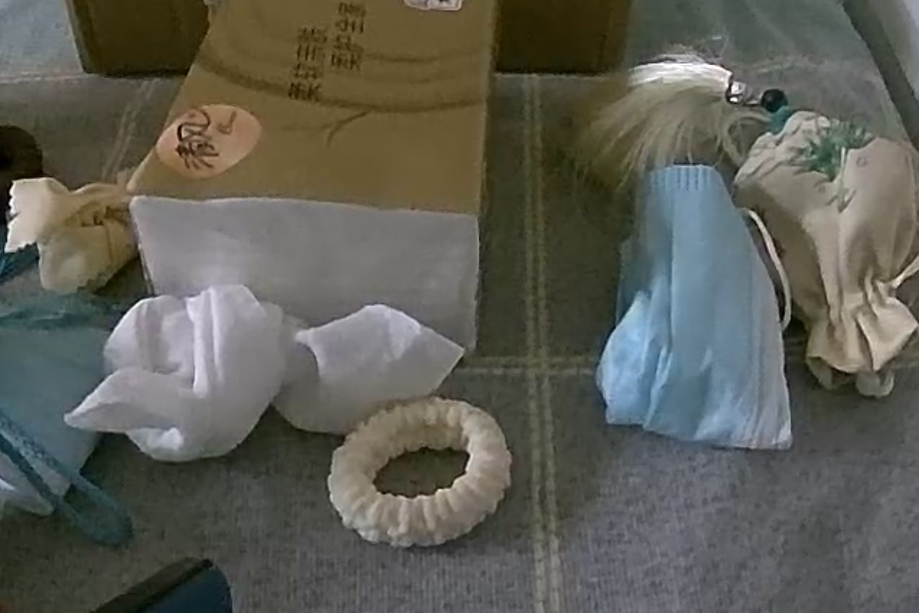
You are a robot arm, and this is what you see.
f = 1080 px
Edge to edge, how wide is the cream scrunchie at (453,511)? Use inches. Around 1.9 in.
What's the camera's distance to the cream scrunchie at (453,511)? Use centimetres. Around 26.7 cm.
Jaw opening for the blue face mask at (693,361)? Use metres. Around 0.046 m.
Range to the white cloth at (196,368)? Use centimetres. Around 26.1 cm.
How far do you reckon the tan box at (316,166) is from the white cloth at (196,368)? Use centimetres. Around 6.2 cm.
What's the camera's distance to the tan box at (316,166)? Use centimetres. Around 27.8 cm.
